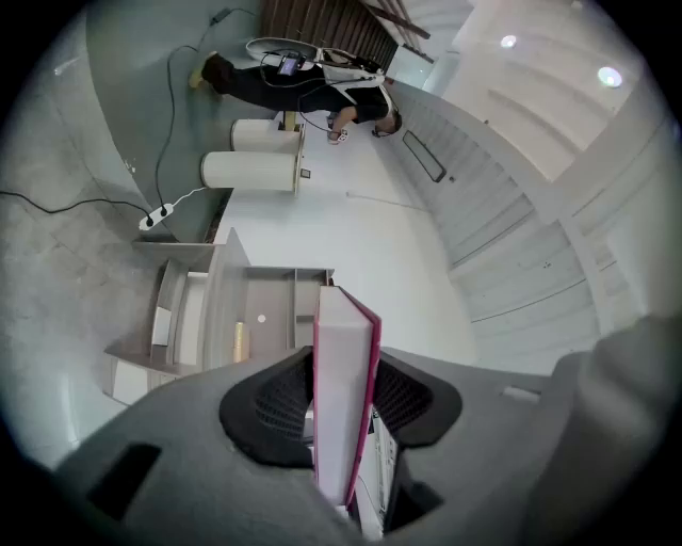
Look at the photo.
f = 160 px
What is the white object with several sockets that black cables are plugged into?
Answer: It is a power strip.
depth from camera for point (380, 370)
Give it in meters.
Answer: 0.086 m.
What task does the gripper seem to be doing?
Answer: Holding or moving a pink-edged object
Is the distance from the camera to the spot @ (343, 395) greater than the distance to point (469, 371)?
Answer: Yes.
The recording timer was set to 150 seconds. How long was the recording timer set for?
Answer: 150 seconds
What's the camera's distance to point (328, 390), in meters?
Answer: 0.087 m.
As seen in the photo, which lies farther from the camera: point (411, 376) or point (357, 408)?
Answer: Point (357, 408).
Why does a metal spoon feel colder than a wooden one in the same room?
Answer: Metal conducts heat away from your hand faster than wood does.
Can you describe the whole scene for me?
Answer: A wide, round camera view shows a room turned on its side, with pale walls, ceiling lights and a grey floor. A gripper with black fingers holds a white object with pink edges near some grey shelving. A person in dark clothes stands by two white cylinders, and cables run across the floor.
